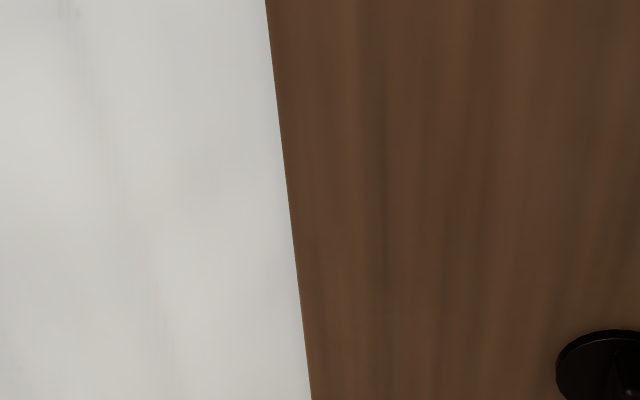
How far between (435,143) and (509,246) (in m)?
0.047

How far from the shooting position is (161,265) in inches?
10.74

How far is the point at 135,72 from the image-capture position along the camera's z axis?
0.218 meters

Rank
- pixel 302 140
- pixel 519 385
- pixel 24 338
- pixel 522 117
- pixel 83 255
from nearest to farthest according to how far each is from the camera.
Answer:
pixel 522 117 < pixel 302 140 < pixel 519 385 < pixel 83 255 < pixel 24 338

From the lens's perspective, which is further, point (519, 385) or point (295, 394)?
point (295, 394)

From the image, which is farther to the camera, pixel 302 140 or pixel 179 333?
pixel 179 333

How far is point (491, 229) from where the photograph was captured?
0.650ft

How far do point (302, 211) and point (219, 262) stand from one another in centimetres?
6.5

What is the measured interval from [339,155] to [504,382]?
120 millimetres

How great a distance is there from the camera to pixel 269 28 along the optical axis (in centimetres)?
18.0

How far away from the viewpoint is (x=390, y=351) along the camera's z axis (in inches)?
9.58

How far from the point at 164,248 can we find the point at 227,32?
0.367 ft

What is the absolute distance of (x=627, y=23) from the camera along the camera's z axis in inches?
6.02

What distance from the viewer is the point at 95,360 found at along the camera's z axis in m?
0.331

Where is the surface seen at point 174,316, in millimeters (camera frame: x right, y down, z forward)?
(-74, 59, 291)

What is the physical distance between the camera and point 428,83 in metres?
0.176

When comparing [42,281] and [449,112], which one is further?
[42,281]

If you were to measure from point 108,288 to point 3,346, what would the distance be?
0.363 feet

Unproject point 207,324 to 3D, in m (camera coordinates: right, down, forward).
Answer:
(-0.056, 0.062, 0.287)

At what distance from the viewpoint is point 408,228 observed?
207 mm

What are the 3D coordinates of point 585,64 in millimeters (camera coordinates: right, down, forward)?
(74, -38, 161)

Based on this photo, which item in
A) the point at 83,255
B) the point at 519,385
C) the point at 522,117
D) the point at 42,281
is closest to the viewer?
the point at 522,117

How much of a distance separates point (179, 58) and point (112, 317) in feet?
0.523
